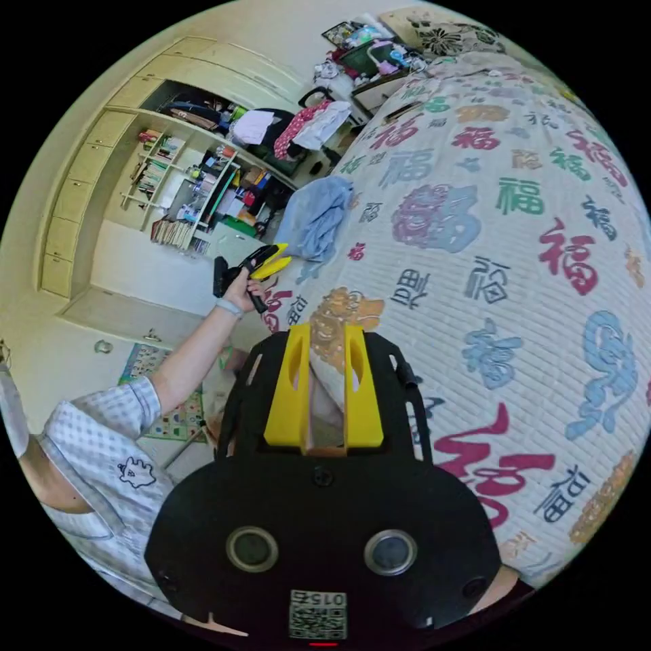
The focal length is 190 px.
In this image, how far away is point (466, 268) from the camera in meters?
0.244

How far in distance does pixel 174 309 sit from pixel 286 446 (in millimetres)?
2946

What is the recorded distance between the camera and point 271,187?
1.777 metres

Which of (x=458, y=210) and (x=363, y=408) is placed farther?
(x=458, y=210)

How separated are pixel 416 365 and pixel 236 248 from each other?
7.422ft

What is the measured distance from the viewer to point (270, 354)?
0.310 ft

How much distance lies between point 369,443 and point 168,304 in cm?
290.7

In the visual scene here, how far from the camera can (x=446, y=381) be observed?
0.731 ft

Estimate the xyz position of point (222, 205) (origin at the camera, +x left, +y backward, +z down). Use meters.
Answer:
(1.187, -1.791, -1.489)

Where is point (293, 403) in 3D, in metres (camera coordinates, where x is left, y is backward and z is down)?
(0.011, -0.072, 0.029)

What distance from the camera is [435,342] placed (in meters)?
0.255

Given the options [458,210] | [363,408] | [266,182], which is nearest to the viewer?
[363,408]

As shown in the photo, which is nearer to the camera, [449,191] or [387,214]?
[449,191]

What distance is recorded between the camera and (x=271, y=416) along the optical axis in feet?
0.219

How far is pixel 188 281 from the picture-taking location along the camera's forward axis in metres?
2.095

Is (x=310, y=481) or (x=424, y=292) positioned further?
(x=424, y=292)

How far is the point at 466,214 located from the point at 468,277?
138 millimetres

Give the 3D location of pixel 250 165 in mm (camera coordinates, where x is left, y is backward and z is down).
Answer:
(807, -1563, -1844)

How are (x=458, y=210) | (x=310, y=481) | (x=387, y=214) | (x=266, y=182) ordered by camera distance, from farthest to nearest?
(x=266, y=182)
(x=387, y=214)
(x=458, y=210)
(x=310, y=481)

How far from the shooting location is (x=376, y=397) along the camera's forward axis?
0.240ft

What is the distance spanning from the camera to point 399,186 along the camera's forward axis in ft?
1.251

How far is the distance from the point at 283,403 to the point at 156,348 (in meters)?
2.049

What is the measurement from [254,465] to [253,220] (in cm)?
263.2
